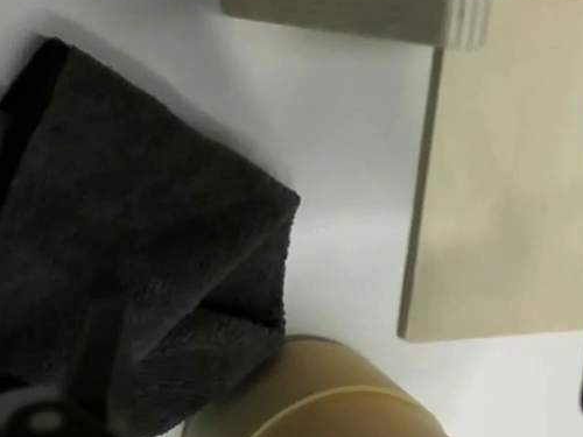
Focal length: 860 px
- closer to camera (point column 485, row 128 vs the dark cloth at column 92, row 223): Point column 485, row 128.
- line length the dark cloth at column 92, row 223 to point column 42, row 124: 3.5 cm.
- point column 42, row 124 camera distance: 25.7 cm.
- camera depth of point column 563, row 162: 20.0 cm.
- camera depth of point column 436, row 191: 18.8 cm.
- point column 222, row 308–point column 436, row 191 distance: 13.4 cm.
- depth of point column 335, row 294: 34.5 cm.
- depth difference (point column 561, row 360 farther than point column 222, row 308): 9.9 cm.
